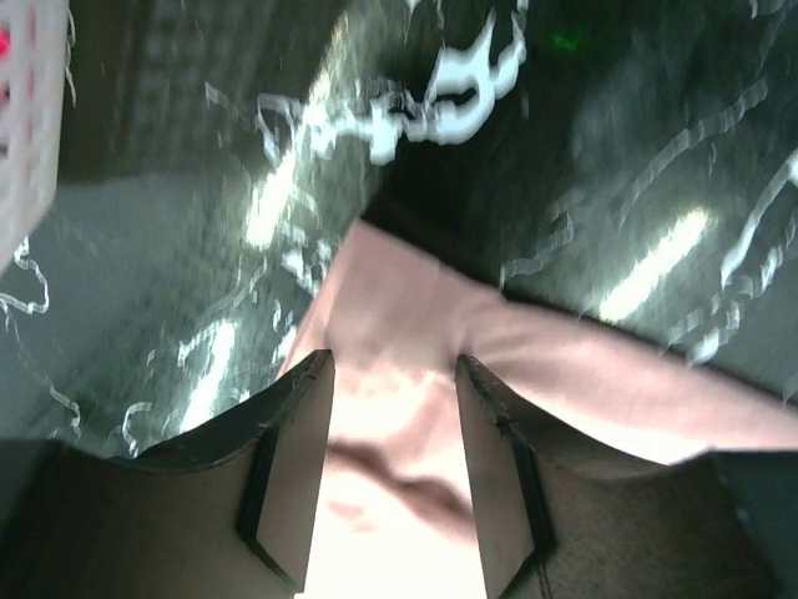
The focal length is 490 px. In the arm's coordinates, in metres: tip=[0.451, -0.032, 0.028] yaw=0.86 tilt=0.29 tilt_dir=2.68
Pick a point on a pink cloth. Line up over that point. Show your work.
Pink cloth: pixel (394, 315)
Going straight down, the gripper lands at: (394, 365)
Offset right in the picture ≈ 0.000 m
Offset up in the picture ≈ 0.017 m
Picture right, in the arm's axes = (cos(yaw), sin(yaw)) = (cos(0.86), sin(0.86)) = (0.652, 0.758)
Picture up, in the arm's axes = (-sin(yaw), cos(yaw)) = (-0.758, 0.652)
Move = offset right × picture right + offset up × picture up = 0.000 × (0.652, 0.758) + 0.017 × (-0.758, 0.652) = (-0.013, 0.011) m
Target = tip + move = (0.451, -0.032) + (-0.013, 0.011) = (0.438, -0.021) m
Length of the move = √((-0.013)² + 0.011²) = 0.017 m
Lined up already (within 0.02 m)? 0.017 < 0.02, so yes
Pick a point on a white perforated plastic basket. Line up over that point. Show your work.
White perforated plastic basket: pixel (31, 24)
Going straight down, the gripper lands at: (394, 365)
Offset right in the picture ≈ -0.067 m
Offset up in the picture ≈ 0.090 m
Picture right, in the arm's axes = (cos(yaw), sin(yaw)) = (cos(0.86), sin(0.86)) = (0.652, 0.758)
Picture up, in the arm's axes = (-sin(yaw), cos(yaw)) = (-0.758, 0.652)
Move = offset right × picture right + offset up × picture up = -0.067 × (0.652, 0.758) + 0.090 × (-0.758, 0.652) = (-0.112, 0.008) m
Target = tip + move = (0.451, -0.032) + (-0.112, 0.008) = (0.339, -0.024) m
Length of the move = √((-0.112)² + 0.008²) = 0.112 m
Lined up already (within 0.02 m)? 0.112 ≥ 0.02, so no
